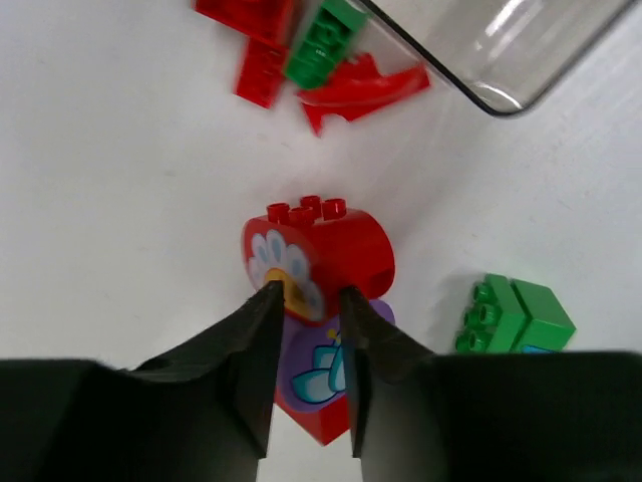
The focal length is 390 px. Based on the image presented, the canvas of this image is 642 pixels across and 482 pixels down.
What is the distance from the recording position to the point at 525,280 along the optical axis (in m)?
0.188

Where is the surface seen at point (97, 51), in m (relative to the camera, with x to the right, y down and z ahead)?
(-0.098, -0.084, 0.168)

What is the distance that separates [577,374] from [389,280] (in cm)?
12.0

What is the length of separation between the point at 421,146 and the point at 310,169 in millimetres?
50

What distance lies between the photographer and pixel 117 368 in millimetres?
264

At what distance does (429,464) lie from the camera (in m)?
0.035

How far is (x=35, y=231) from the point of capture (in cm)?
22.0

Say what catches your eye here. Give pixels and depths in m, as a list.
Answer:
- red rounded flower-printed brick [336,246]: 0.139 m
- white table [119,181]: 0.196 m

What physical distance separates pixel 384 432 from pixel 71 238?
22.2 centimetres

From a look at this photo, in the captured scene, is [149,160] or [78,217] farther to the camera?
[78,217]

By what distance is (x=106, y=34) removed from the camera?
0.164 m

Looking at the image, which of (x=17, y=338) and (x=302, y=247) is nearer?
(x=302, y=247)

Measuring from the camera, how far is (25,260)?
0.758 feet

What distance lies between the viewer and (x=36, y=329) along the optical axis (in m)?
0.259

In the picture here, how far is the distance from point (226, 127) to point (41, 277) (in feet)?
0.521

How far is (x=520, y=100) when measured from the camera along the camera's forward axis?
15.3 centimetres

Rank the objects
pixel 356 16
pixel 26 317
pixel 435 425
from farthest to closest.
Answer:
pixel 26 317, pixel 356 16, pixel 435 425

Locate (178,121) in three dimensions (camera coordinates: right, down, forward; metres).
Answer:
(-0.066, -0.057, 0.177)
